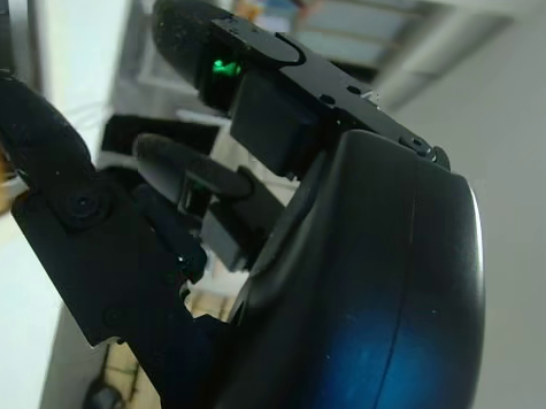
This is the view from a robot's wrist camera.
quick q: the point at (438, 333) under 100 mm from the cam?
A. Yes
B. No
A
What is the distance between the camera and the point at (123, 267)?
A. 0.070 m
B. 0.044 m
A
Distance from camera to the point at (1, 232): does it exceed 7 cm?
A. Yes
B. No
A
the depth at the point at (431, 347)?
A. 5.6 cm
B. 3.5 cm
A
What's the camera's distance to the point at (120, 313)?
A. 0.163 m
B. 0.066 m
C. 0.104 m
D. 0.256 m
B
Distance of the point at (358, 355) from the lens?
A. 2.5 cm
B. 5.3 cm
B
